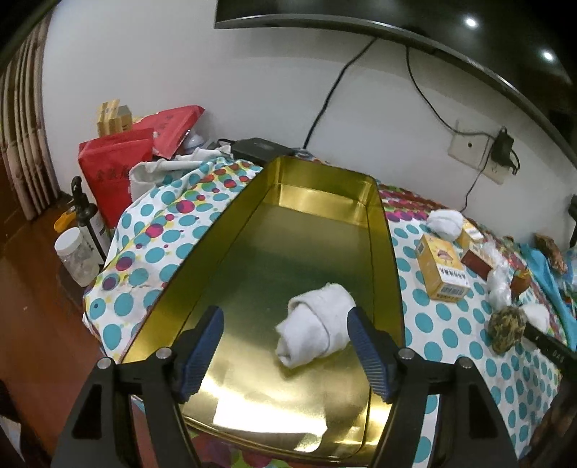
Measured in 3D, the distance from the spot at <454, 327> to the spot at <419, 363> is 188 millimetres.
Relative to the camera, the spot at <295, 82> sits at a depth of 374 millimetres.
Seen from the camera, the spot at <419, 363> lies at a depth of 62 millimetres.
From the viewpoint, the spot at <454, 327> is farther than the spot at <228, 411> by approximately 63 millimetres.
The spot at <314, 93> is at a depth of 380 millimetres.
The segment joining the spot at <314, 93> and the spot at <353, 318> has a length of 455 millimetres.
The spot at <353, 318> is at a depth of 103 millimetres.
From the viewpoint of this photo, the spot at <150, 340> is 113 millimetres away.
